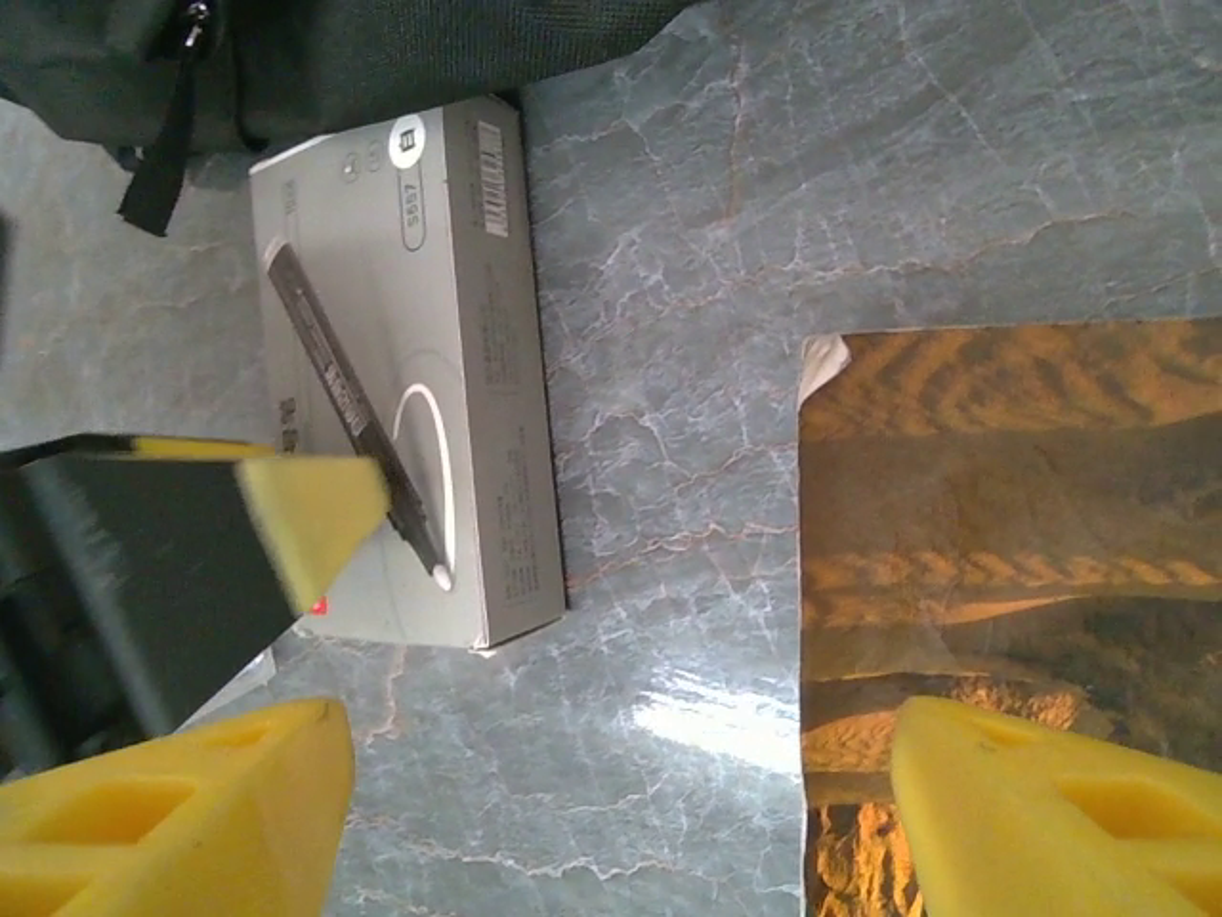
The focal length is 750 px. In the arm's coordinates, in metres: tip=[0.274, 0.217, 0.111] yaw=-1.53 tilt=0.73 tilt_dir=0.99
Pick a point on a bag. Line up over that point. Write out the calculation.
Bag: at (197, 75)
Where the gripper would land: (797, 629)
Error right in the image ≈ -0.151 m
Error up in the image ≈ 0.127 m
Image right, in the arm's axes = (cos(yaw), sin(yaw)) = (cos(-1.53), sin(-1.53)) = (0.041, -0.999)
Image up, in the arm's axes = (-sin(yaw), cos(yaw)) = (0.999, 0.041)
Move = error right * image right + error up * image up = -0.151 * (0.041, -0.999) + 0.127 * (0.999, 0.041) = (0.121, 0.156) m
New position = tip + move = (0.274, 0.217) + (0.121, 0.156) = (0.395, 0.373) m
Length of the move = sqrt(0.121^2 + 0.156^2) = 0.197 m
Lined up already (within 0.02 m)? 0.197 >= 0.02, so no
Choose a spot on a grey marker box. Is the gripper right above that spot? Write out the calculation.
Grey marker box: at (401, 214)
Where the gripper would land: (797, 629)
Error right in the image ≈ -0.110 m
Error up in the image ≈ 0.093 m
Image right, in the arm's axes = (cos(yaw), sin(yaw)) = (cos(-1.53), sin(-1.53)) = (0.041, -0.999)
Image up, in the arm's axes = (-sin(yaw), cos(yaw)) = (0.999, 0.041)
Move = error right * image right + error up * image up = -0.110 * (0.041, -0.999) + 0.093 * (0.999, 0.041) = (0.088, 0.114) m
New position = tip + move = (0.274, 0.217) + (0.088, 0.114) = (0.362, 0.331) m
Length of the move = sqrt(0.088^2 + 0.114^2) = 0.144 m
Lined up (within 0.02 m)? 0.144 >= 0.02, so no
